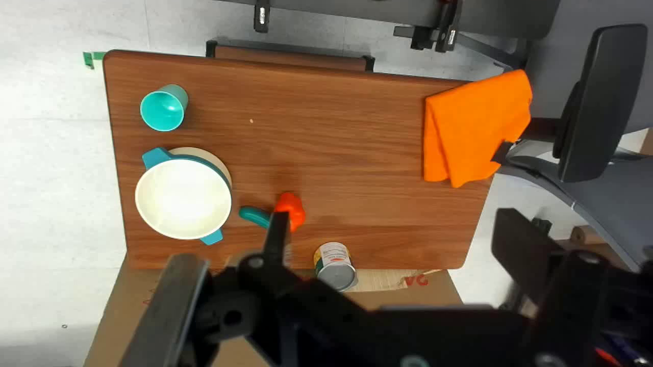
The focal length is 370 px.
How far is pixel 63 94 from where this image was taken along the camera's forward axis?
3.738 feet

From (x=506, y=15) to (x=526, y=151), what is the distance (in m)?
0.34

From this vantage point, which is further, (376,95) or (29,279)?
(29,279)

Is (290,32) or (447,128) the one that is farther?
(290,32)

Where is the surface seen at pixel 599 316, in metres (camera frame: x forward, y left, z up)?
(0.086, -0.063, -0.031)

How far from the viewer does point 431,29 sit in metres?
0.56

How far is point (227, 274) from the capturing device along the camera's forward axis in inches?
4.51

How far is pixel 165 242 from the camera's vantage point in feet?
1.98

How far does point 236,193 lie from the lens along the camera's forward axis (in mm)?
579

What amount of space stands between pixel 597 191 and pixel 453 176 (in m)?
0.31

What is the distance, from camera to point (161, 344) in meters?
0.08

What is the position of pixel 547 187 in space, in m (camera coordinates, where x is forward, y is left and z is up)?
(0.743, -0.438, -0.008)

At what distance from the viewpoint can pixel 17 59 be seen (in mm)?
1080

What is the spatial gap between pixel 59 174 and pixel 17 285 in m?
0.54

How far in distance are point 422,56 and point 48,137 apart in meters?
1.23

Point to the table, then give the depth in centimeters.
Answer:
[358, 148], 57.1 centimeters

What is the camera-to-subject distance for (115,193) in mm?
1307
